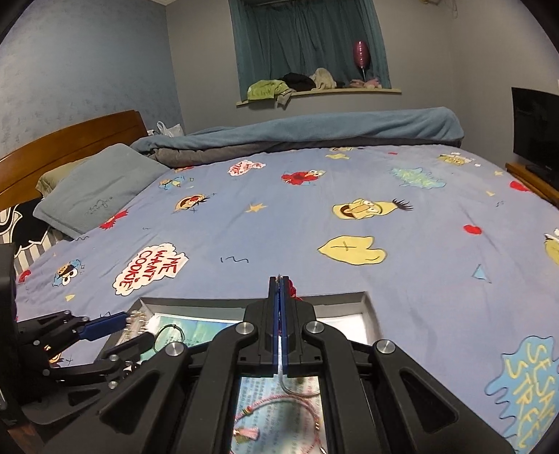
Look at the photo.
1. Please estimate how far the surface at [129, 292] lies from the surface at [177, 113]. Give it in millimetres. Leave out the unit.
2279
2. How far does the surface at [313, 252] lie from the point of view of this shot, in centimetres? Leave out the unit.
33.2
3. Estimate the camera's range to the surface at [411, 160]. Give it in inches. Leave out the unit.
24.8
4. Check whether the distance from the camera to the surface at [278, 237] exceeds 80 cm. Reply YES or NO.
NO
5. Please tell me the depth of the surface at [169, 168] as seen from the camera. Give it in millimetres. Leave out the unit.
1116
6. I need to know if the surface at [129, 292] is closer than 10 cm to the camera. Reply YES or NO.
NO
